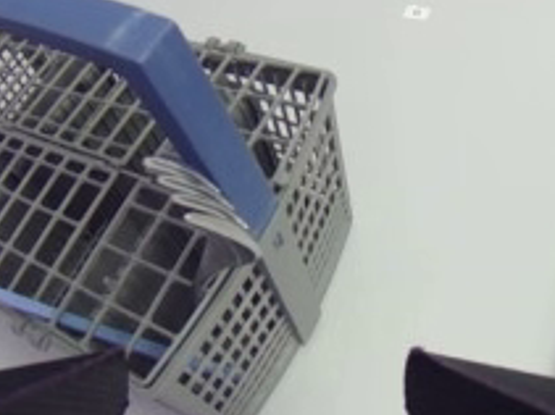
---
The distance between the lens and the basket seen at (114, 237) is 22.2 cm.
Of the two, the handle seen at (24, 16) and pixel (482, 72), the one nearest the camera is the handle seen at (24, 16).
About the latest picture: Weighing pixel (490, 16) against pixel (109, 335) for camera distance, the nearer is pixel (109, 335).
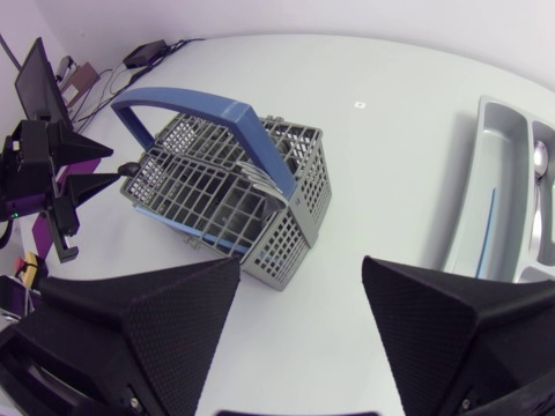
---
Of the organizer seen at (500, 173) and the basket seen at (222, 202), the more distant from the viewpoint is the organizer.
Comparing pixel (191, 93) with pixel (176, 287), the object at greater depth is pixel (191, 93).
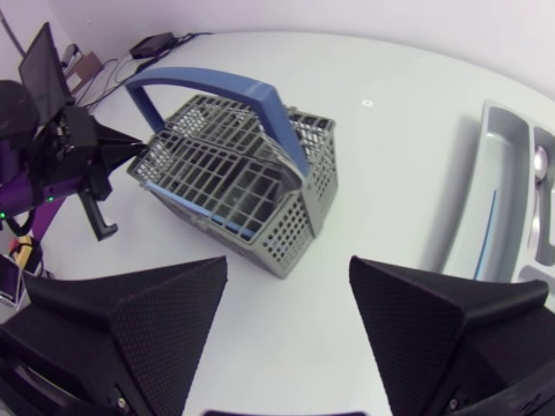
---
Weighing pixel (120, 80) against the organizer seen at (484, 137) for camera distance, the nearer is the organizer seen at (484, 137).
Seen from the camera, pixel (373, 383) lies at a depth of 21.7 cm.
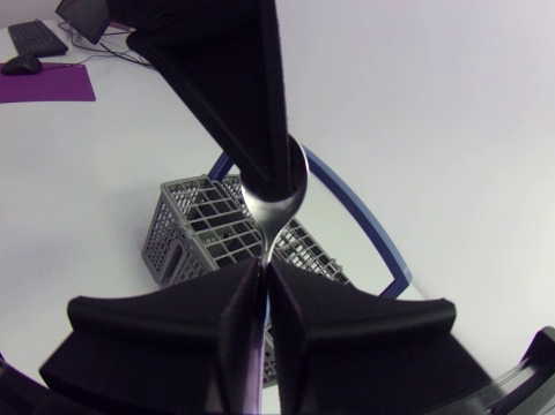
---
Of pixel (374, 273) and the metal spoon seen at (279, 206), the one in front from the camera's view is the metal spoon seen at (279, 206).
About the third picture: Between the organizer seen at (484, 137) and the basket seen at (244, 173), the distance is 30.7 cm.
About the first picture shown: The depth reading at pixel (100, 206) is 23.2 cm.
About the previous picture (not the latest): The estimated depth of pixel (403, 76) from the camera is 42.7 cm.
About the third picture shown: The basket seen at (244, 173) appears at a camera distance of 23.4 cm.
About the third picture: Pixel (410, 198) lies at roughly 30.8 cm from the camera.
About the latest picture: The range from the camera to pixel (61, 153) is 31.2 cm.
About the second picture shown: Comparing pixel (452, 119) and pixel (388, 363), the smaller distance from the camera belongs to pixel (388, 363).
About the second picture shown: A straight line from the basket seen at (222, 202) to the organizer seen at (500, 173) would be 36.4 cm long.
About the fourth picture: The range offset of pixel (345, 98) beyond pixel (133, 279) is 43.5 cm.
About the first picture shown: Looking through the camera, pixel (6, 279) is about 22.8 cm away.
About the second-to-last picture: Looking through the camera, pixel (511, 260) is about 19.8 cm away.
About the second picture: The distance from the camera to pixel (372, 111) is 39.3 cm.
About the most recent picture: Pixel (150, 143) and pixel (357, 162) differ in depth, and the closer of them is pixel (150, 143).
